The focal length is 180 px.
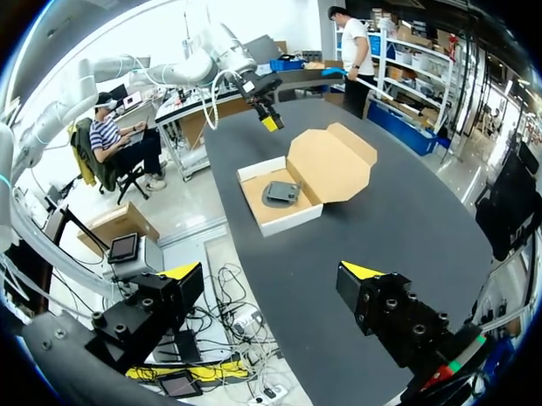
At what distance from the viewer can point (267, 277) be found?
0.33 m

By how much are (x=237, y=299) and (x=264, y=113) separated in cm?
96.5

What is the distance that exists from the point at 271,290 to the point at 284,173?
1.061 ft

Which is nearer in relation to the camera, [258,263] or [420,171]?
[258,263]

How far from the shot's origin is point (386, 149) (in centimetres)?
57.0

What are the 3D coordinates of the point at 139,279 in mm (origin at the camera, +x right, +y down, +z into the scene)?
(-61, 36, 64)

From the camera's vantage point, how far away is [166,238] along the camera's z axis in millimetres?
1245

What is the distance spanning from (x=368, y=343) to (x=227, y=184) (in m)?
0.51

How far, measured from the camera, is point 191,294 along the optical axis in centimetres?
8.7

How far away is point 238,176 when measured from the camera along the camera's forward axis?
18.79 inches

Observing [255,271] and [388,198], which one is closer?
[255,271]

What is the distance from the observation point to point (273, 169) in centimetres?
52.5

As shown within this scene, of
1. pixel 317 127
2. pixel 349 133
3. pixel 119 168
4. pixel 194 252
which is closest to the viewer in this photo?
pixel 349 133

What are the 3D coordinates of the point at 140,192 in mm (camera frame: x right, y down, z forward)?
(-1493, -118, 1721)

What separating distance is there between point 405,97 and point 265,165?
138.20 inches

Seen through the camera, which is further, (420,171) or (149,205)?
(149,205)

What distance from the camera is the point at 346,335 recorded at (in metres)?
0.24

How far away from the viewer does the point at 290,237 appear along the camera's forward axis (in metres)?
0.38

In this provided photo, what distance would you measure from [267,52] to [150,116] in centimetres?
220.9

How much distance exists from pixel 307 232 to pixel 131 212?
1.19 metres

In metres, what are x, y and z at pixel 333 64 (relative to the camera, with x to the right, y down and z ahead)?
(0.854, -1.905, 1.889)

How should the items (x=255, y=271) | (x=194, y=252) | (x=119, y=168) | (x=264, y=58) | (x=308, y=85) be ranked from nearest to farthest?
(x=255, y=271) < (x=194, y=252) < (x=119, y=168) < (x=308, y=85) < (x=264, y=58)

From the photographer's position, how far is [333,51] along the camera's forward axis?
2.60 meters
